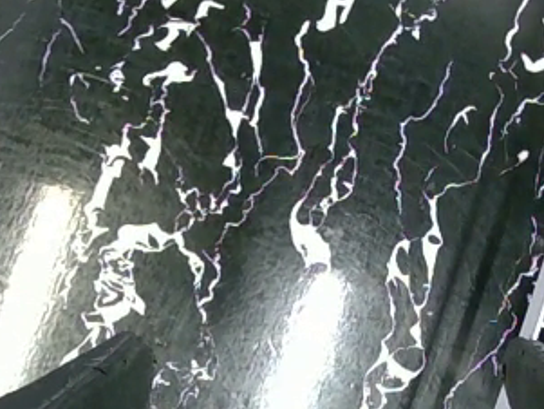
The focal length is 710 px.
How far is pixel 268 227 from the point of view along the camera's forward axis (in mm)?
344

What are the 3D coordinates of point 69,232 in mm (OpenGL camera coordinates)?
(-92, -13, -333)

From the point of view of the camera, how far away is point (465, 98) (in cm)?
35.8

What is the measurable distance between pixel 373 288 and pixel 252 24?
141mm

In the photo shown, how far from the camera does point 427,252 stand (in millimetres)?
354

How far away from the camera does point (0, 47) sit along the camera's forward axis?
0.332 m

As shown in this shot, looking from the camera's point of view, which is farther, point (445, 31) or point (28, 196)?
point (445, 31)

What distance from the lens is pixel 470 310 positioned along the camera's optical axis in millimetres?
356

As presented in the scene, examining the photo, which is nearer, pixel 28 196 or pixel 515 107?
pixel 28 196

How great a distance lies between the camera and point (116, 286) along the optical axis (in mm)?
335

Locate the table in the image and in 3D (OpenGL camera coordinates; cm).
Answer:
(324, 364), at (2.6, -8.0, -34.6)

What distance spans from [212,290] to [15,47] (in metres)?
0.140

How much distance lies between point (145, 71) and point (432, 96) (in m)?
0.141

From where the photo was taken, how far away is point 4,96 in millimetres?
332

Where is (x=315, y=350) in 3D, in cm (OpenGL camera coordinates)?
(2.2, -7.2, -34.6)

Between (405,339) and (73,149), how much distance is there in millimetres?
184

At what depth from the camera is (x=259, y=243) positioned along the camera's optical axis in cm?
34.4
